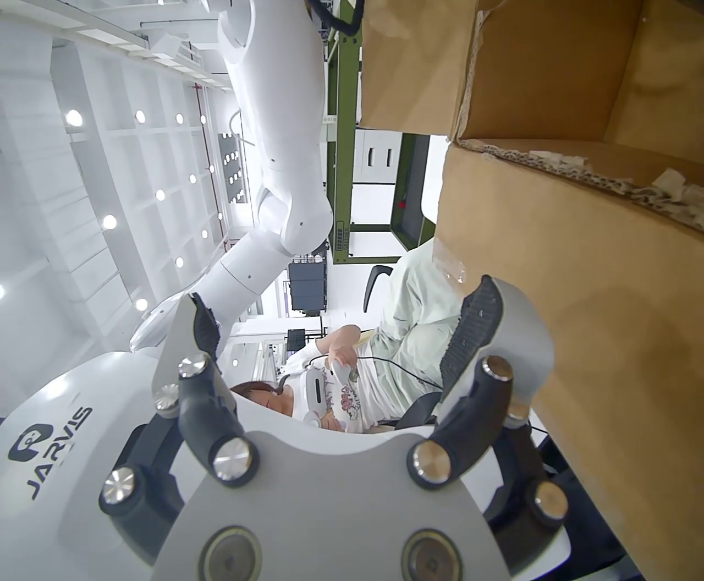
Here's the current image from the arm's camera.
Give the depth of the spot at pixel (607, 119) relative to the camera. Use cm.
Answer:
21 centimetres
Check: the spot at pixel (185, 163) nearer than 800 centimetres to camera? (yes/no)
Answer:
yes
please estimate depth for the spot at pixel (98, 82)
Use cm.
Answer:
392 centimetres
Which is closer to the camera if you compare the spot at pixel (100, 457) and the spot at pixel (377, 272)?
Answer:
the spot at pixel (100, 457)
